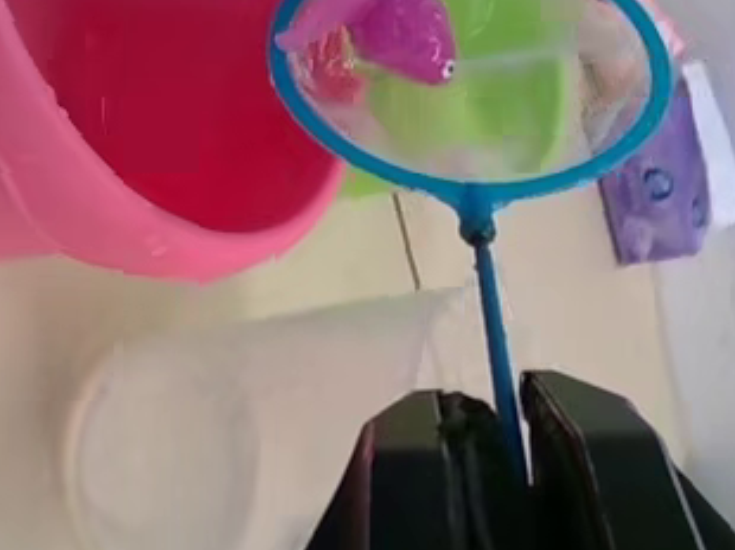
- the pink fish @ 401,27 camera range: 18.8 centimetres
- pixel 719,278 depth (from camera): 79.2 centimetres
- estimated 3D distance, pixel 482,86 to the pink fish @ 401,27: 2.0 centimetres
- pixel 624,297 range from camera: 73.6 centimetres
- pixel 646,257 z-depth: 70.7 centimetres
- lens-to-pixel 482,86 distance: 18.6 centimetres
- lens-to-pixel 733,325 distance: 79.9 centimetres
